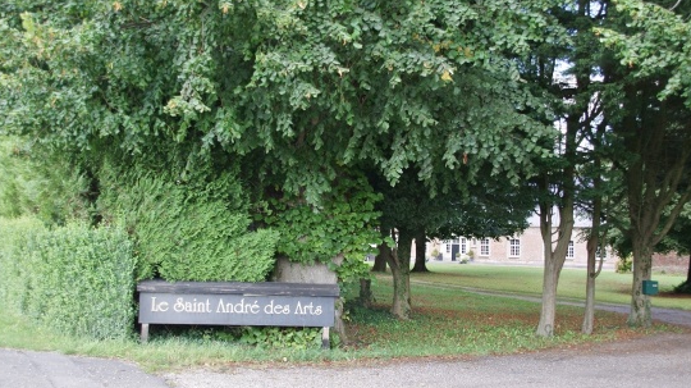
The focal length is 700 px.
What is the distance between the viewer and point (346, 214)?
11521mm

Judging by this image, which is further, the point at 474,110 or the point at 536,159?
the point at 536,159

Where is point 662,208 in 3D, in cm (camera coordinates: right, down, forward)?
(746, 33, 1636)

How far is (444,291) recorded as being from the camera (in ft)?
91.6

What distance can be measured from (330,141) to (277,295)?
2.45 meters

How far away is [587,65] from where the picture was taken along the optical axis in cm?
1211

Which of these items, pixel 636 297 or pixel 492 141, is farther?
pixel 636 297

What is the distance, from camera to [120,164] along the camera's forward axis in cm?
1065

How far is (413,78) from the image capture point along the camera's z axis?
31.4 feet

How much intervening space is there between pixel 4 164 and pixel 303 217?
33.4 feet

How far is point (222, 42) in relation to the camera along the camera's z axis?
900 cm

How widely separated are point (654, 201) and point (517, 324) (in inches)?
174

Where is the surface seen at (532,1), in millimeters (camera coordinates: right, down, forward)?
(2663, -2726, 9902)

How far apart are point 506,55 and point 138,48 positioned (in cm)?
635

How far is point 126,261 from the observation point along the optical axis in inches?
396

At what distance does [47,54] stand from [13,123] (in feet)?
4.81

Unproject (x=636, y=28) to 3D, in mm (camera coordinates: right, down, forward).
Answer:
(4734, -2684, 11319)

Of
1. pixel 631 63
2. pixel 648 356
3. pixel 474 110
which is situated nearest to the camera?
pixel 631 63

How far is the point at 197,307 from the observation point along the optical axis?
10185 mm

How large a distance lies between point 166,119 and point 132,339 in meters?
3.24

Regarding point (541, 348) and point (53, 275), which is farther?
point (541, 348)

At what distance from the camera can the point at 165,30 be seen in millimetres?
9331

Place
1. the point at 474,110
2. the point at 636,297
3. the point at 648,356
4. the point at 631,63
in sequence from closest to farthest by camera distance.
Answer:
the point at 631,63 < the point at 474,110 < the point at 648,356 < the point at 636,297
